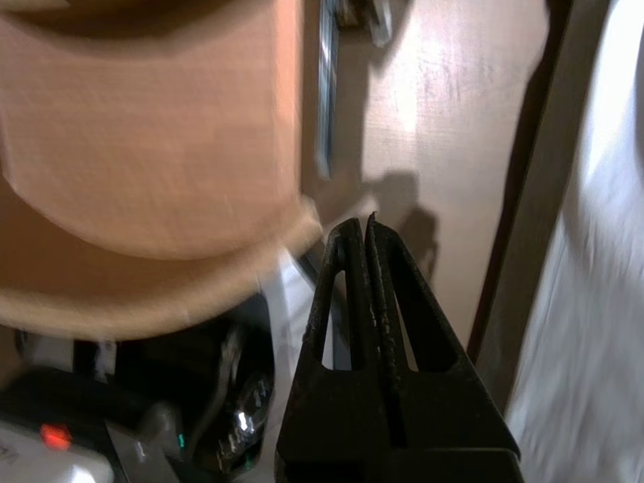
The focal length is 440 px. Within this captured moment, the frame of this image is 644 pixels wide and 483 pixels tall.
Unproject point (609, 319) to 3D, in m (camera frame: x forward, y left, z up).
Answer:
(0.336, -0.221, -0.060)

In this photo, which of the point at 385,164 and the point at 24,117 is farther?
the point at 385,164

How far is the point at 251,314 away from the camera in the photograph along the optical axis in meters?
0.648

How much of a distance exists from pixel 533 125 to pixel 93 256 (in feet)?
2.036

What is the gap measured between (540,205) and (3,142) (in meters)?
0.548

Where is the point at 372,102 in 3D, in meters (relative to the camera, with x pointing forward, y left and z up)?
(0.698, -0.080, 0.222)

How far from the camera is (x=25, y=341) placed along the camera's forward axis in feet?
2.345

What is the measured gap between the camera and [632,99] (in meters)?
0.337

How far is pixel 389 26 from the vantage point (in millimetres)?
675

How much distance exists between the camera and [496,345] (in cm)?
62.3

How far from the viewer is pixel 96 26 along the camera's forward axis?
30.5 cm

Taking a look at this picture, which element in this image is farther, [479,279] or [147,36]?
[479,279]

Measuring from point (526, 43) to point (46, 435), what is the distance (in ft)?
2.436

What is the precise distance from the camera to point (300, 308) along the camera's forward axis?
0.623 metres

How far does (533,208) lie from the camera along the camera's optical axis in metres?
0.543

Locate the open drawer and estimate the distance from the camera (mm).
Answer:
[149,167], 336 mm

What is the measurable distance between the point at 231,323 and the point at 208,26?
0.465 metres
